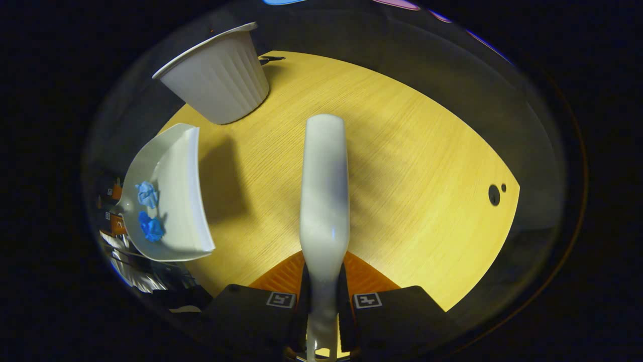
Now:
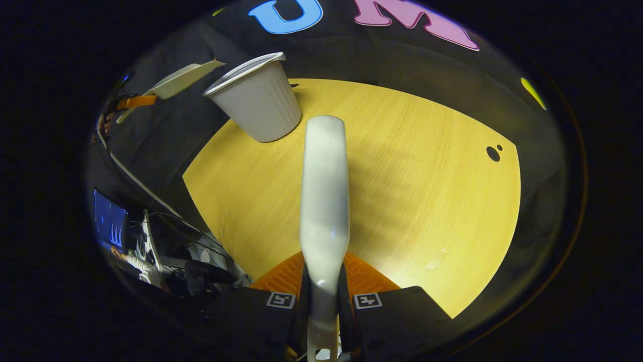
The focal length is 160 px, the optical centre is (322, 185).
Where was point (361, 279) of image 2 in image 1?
on the gripper
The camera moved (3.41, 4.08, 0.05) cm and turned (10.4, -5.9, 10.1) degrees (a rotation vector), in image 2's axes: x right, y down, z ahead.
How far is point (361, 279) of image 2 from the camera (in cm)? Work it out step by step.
In image 1: it moves with the camera, so can't triangulate
Depth ~ 9.2 cm
